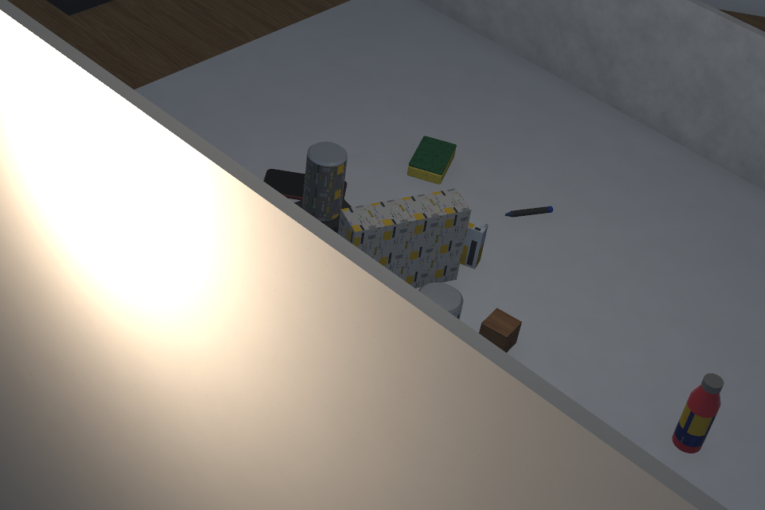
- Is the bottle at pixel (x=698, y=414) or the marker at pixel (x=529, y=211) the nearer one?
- The bottle.
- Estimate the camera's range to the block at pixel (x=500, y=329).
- ~6.1 feet.
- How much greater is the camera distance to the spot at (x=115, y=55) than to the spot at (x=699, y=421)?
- ~7.3 feet.
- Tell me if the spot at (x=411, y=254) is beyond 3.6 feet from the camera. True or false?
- True.
